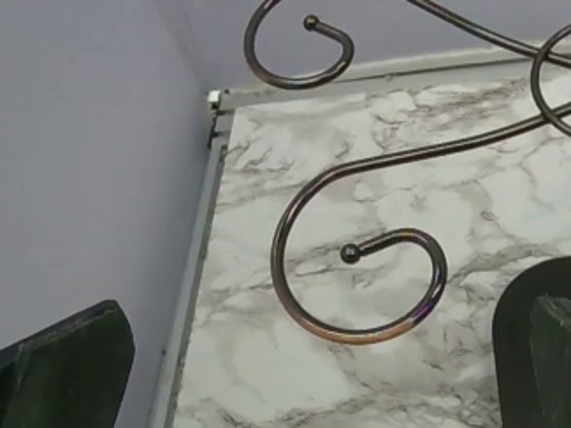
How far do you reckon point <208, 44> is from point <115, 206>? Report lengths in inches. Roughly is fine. 9 inches
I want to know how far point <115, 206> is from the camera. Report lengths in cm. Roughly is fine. 58 centimeters
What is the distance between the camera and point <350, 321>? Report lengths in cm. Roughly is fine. 55 centimeters
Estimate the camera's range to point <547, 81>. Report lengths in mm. 623 millimeters
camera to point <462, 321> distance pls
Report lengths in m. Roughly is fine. 0.52 meters
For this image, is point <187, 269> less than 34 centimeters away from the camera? no
